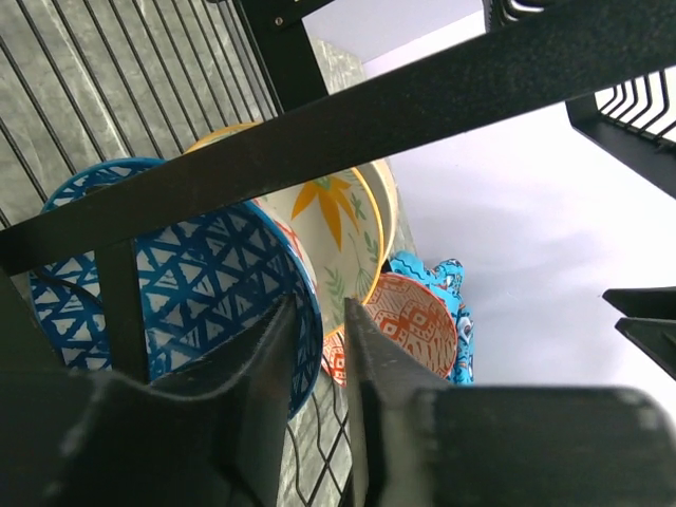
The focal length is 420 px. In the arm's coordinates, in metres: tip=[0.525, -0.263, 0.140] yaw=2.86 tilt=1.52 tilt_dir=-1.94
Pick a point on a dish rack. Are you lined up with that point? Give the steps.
Dish rack: pixel (109, 79)
Going straight down, the gripper lands at: (309, 308)
Offset right in the image ≈ -0.061 m
Offset up in the image ≈ 0.139 m
Image right, in the arm's axes = (cos(yaw), sin(yaw)) = (cos(2.86), sin(2.86)) = (-0.961, 0.278)
Image up, in the arm's axes = (-sin(yaw), cos(yaw)) = (-0.278, -0.961)
Move = offset right × image right + offset up × image up = -0.061 × (-0.961, 0.278) + 0.139 × (-0.278, -0.961) = (0.020, -0.151) m
Goal = tip + move = (0.525, -0.263) + (0.020, -0.151) = (0.545, -0.414) m
Length of the move = √(0.020² + (-0.151)²) = 0.152 m
Lined up (within 0.02 m)? 0.152 ≥ 0.02, so no
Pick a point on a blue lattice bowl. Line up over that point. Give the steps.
Blue lattice bowl: pixel (217, 268)
Going straight down, the gripper lands at: (309, 308)
Offset right in the image ≈ 0.002 m
Offset up in the image ≈ 0.035 m
Image right, in the arm's axes = (cos(yaw), sin(yaw)) = (cos(2.86), sin(2.86)) = (-0.961, 0.278)
Image up, in the arm's axes = (-sin(yaw), cos(yaw)) = (-0.278, -0.961)
Move = offset right × image right + offset up × image up = 0.002 × (-0.961, 0.278) + 0.035 × (-0.278, -0.961) = (-0.012, -0.033) m
Goal = tip + move = (0.525, -0.263) + (-0.012, -0.033) = (0.513, -0.296) m
Length of the move = √((-0.012)² + (-0.033)²) = 0.035 m
Lined up before the move (within 0.02 m)? 0.035 ≥ 0.02, so no
